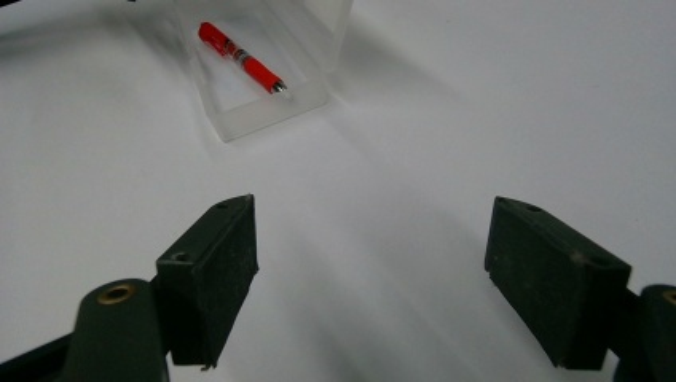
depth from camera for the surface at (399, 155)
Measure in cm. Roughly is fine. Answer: It's 18 centimeters away.
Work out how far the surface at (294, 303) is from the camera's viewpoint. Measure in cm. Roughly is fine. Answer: Close to 14 centimeters.
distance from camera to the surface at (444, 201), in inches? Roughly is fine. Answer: Maybe 6 inches.
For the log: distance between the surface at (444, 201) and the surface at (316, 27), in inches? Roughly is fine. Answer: That's roughly 5 inches.
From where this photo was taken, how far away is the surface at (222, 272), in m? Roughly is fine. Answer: 0.08 meters, roughly.
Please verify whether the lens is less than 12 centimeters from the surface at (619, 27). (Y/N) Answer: N
